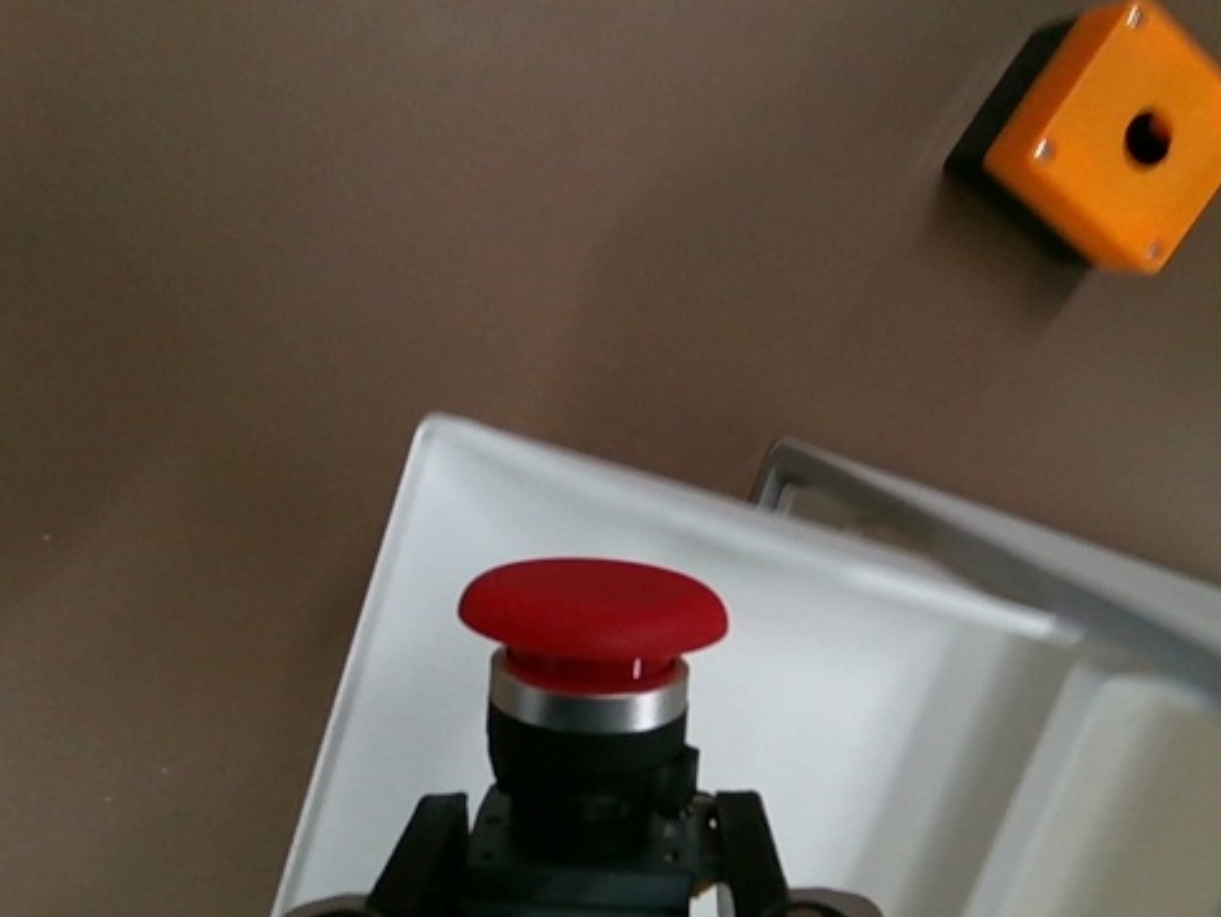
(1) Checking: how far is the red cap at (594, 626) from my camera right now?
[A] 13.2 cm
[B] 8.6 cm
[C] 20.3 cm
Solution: A
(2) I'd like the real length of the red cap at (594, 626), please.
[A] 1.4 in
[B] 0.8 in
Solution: A
